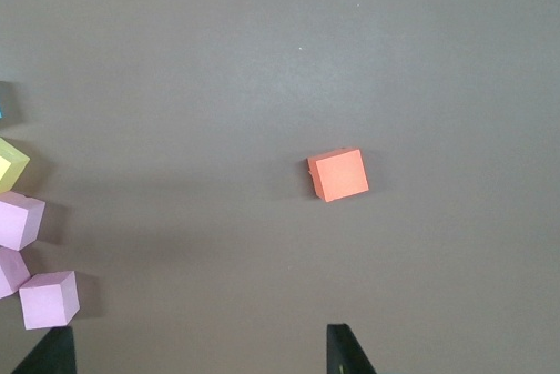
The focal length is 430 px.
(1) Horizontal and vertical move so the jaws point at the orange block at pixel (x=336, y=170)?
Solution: Move 157 millimetres right and 18 millimetres up to align with the orange block at pixel (x=336, y=170).
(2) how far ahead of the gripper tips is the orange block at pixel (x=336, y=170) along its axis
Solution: About 415 millimetres along the axis.
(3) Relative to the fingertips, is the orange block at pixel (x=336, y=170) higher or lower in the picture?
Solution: In the picture, the orange block at pixel (x=336, y=170) appears higher than the fingertips.
